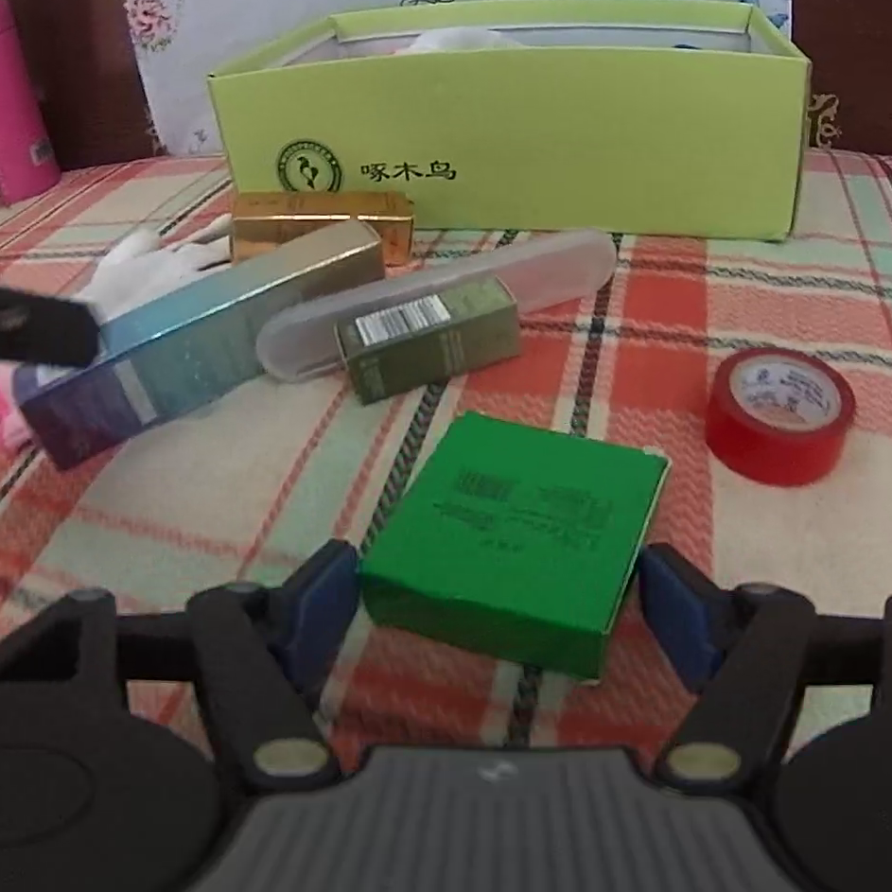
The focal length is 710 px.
Question: Imagine wiping the image blank with a sideways stroke beginning at the left border. Does the red tape roll vanish ahead of the centre point?
Answer: no

Question: If the camera pans steadily, which direction, left or right, makes the lime-green cardboard box seen at (x=617, y=128) drop out of view soonest?
Answer: left

Question: Because of the lime-green cardboard box seen at (x=617, y=128), which side of the frame is the risky lane, right or left?
Answer: right

